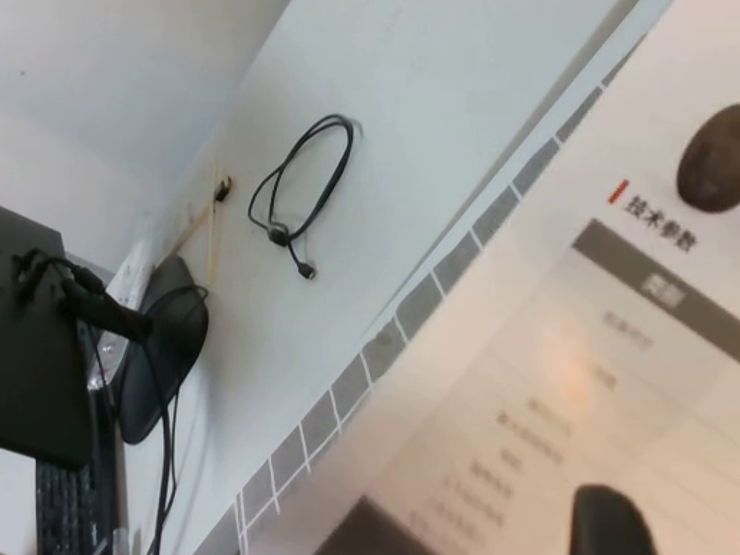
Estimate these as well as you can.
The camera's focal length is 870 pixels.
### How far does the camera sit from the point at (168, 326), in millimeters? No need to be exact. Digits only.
955

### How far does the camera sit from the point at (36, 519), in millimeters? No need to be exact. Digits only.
1022

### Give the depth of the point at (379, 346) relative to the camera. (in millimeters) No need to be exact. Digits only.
618

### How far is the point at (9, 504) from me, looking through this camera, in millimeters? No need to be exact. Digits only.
1175

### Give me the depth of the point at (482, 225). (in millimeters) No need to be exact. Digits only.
581

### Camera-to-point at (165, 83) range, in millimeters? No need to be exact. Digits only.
1269

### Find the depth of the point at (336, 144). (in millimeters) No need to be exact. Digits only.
828

